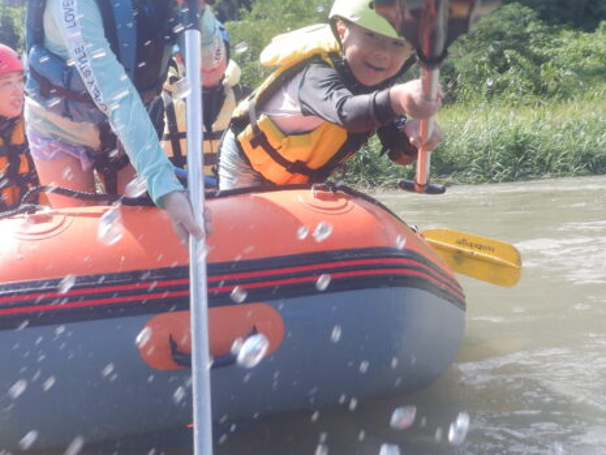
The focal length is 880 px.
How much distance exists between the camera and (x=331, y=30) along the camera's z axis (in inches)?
101

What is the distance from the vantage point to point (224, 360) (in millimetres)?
2060

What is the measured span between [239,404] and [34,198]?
84 cm

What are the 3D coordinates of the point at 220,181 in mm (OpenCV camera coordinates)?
(-271, -151, 2896)

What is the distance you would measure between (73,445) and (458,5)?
141cm

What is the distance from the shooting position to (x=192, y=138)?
2.08m

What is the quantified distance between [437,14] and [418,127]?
626mm

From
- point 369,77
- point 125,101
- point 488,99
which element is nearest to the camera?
point 125,101

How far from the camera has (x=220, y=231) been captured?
6.99ft

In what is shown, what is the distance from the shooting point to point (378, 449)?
2.41 meters

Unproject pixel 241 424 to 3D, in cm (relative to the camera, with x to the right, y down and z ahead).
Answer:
(-16, 51, 232)

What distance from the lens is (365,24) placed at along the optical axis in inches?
93.1

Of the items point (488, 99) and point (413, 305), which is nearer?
point (413, 305)

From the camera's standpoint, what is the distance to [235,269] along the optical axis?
82.1 inches

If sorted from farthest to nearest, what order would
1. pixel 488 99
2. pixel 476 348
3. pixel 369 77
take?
pixel 488 99 → pixel 476 348 → pixel 369 77

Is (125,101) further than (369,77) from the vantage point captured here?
No

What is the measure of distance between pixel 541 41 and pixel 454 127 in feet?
25.6

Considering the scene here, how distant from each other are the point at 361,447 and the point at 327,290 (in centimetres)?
54

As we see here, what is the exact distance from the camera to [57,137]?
255cm

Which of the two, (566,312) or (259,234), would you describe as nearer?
(259,234)

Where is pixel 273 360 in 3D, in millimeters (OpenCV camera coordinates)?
(-73, 320, 2130)

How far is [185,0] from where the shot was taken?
233 centimetres

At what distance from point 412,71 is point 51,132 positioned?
42.5 feet
